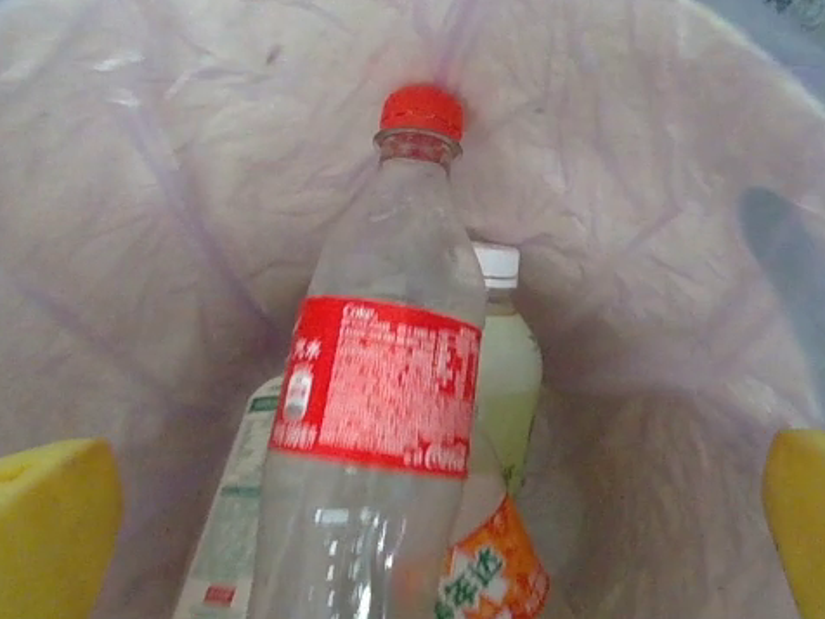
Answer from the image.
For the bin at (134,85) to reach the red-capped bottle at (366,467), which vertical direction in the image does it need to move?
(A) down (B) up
A
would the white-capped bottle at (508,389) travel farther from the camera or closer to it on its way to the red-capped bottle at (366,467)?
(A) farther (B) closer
B
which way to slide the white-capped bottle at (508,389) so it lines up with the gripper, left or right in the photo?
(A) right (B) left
B
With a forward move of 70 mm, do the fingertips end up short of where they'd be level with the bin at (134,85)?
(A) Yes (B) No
A
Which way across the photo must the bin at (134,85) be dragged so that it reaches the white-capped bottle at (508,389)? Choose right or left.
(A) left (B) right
B
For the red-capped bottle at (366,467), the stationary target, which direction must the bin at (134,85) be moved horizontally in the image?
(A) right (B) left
A
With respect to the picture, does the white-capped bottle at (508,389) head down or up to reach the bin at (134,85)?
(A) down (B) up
B
